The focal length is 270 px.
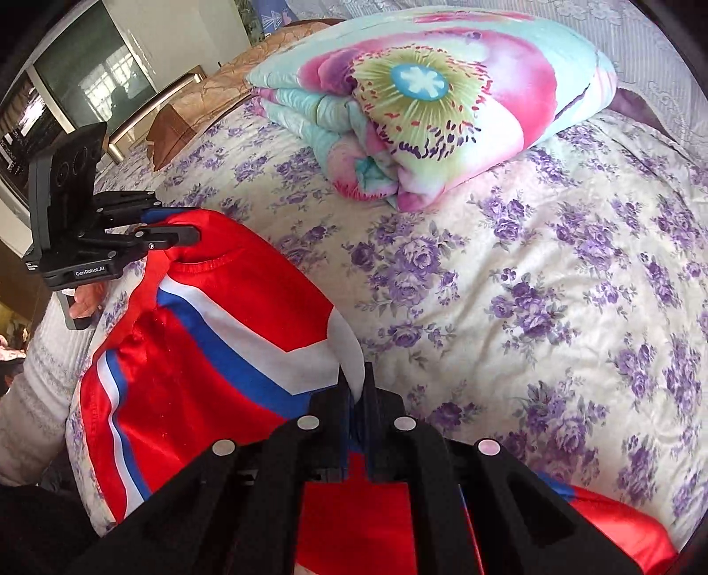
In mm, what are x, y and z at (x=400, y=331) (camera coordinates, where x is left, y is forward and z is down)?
(-28, 165, 18)

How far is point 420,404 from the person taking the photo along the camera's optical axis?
0.478 ft

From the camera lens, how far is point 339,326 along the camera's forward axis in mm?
130

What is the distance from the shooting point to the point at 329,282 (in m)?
0.179

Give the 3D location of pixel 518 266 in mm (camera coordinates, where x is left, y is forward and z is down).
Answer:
(-112, 163, -24)

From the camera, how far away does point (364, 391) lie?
3.76 inches

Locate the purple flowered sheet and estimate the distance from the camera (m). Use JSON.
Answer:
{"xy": [553, 288], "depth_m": 0.151}

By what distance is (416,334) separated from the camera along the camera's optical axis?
6.43 inches

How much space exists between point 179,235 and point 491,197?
238 mm

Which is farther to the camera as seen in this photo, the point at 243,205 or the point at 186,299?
the point at 243,205

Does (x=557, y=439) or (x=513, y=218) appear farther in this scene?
(x=513, y=218)

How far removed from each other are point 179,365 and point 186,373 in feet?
0.037

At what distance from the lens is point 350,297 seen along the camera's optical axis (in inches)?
6.82

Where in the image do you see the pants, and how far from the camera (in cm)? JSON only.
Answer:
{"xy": [213, 354], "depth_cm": 16.7}

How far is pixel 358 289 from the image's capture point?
0.570 feet

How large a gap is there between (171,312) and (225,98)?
45.5 cm

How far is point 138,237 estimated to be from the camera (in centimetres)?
14.6

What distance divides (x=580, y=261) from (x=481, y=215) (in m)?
0.088

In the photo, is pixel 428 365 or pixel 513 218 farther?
pixel 513 218
